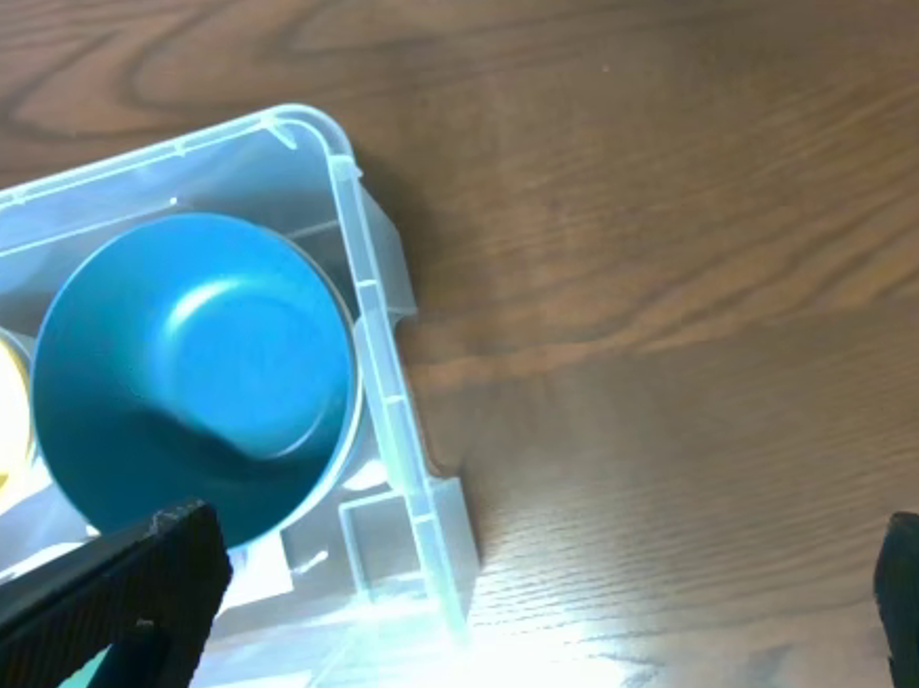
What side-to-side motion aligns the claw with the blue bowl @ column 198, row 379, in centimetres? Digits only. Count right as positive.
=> -20.1
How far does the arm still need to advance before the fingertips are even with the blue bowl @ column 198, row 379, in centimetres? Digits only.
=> 27.0
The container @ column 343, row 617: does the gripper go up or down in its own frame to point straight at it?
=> down
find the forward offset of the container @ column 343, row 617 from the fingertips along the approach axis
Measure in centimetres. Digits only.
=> 22.6
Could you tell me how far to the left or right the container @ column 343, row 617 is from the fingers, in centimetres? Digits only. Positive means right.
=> -12.1
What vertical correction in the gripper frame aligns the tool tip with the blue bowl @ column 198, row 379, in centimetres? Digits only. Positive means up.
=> -12.9
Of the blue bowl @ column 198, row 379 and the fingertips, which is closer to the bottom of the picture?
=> the fingertips
